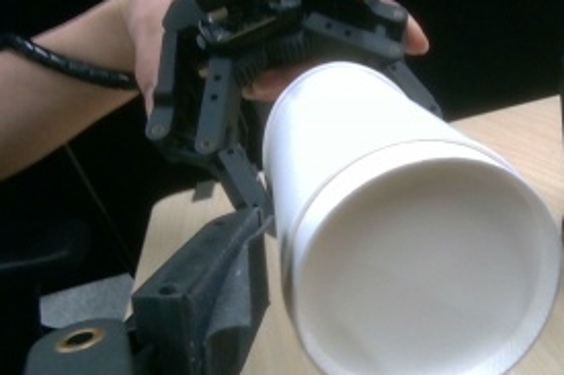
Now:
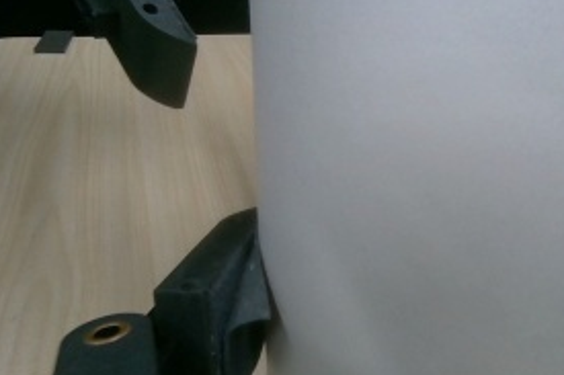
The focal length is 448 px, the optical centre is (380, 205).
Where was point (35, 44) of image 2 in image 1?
[192, 194]
